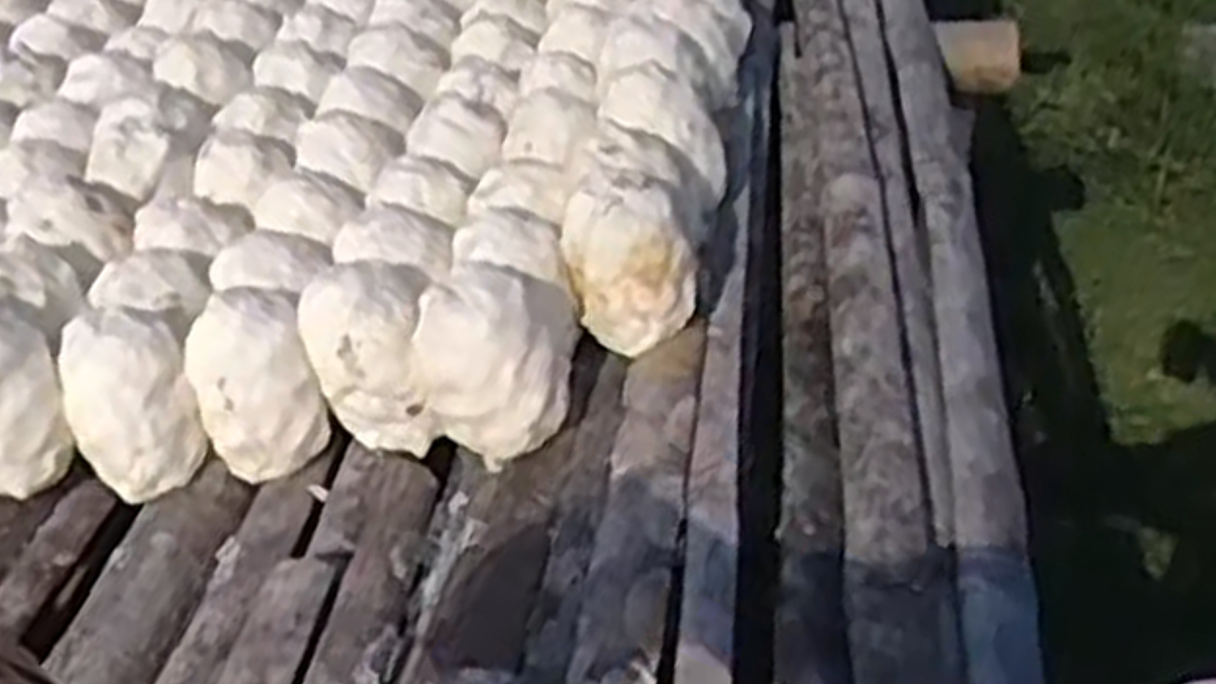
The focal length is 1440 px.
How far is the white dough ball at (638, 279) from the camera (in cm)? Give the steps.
Edge pixels: (632, 177), (632, 358)
Actual span ≈ 11.4 cm
Span in pixels = 358 - 177 = 181 px
Depth = focal length * actual span / span in pixels = 1440 * 11.4 / 181 = 90.7 cm
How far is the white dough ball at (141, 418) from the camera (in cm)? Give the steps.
Edge pixels: (88, 307), (144, 503)
Actual span ≈ 12.4 cm
Span in pixels = sqrt((144 - 88)^2 + (503 - 307)^2) = 204 px
Depth = focal length * actual span / span in pixels = 1440 * 12.4 / 204 = 87.5 cm
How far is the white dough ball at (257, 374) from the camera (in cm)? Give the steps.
Edge pixels: (223, 291), (284, 477)
Actual span ≈ 12.0 cm
Span in pixels = sqrt((284 - 223)^2 + (477 - 291)^2) = 196 px
Depth = focal length * actual span / span in pixels = 1440 * 12.0 / 196 = 88.2 cm
